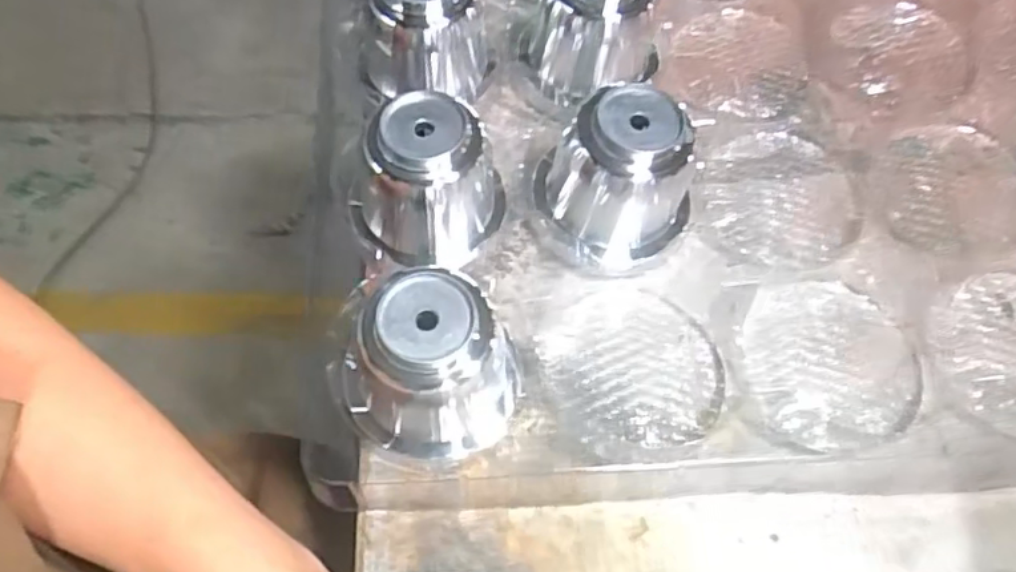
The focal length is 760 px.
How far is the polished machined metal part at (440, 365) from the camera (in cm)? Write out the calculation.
Edge pixels: (429, 267), (429, 459)
Real size ≈ 9.3 cm
Size in the image = 459 - 267 = 192 px
Distance from the camera = focal length · real size / size in the image = 760 · 9.3 / 192 = 36.8 cm
